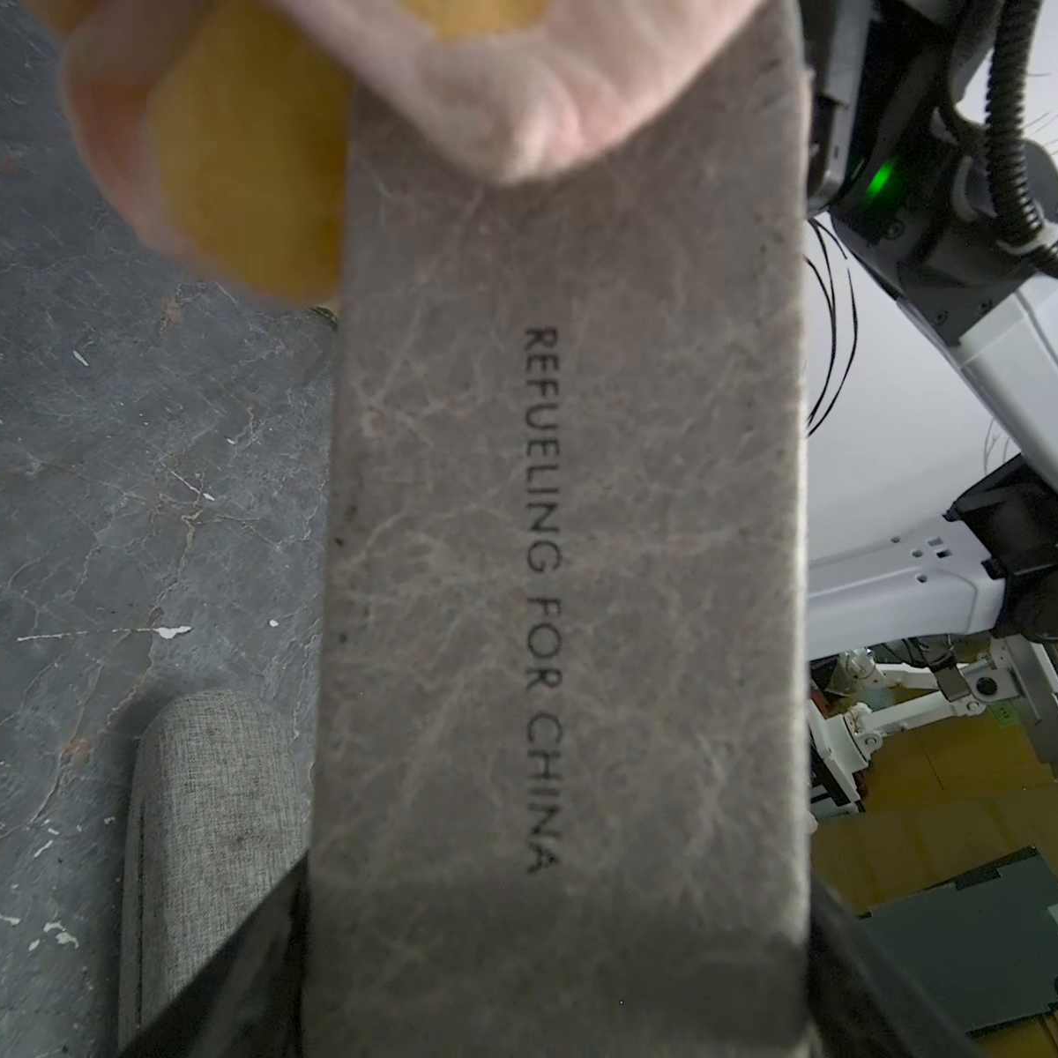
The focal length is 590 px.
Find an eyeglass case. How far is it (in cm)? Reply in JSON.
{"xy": [561, 596], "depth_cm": 7.5}
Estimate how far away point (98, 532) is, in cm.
27.9
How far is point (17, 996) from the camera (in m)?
0.188
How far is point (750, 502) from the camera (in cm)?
7.4
